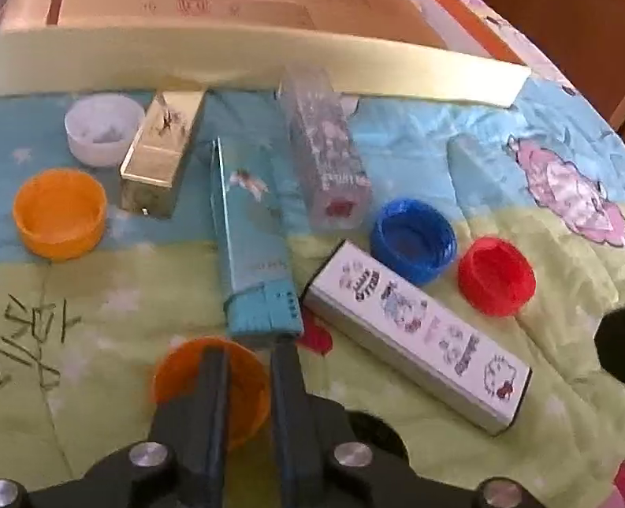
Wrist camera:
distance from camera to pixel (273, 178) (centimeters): 17.4
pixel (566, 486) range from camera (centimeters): 13.3
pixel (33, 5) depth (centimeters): 20.3
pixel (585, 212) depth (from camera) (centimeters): 23.5
